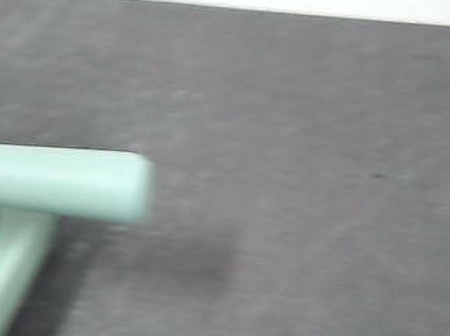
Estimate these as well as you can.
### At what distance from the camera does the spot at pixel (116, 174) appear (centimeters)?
The spot at pixel (116, 174) sits about 25.5cm away.

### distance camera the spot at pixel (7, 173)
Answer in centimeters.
Its depth is about 26.0cm.

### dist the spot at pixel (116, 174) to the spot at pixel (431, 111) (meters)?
0.369m or so.

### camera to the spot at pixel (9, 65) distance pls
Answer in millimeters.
It's 575mm away.

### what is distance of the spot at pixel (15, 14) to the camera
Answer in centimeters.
It's about 66.2cm away.

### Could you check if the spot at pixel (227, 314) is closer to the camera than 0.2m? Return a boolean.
false

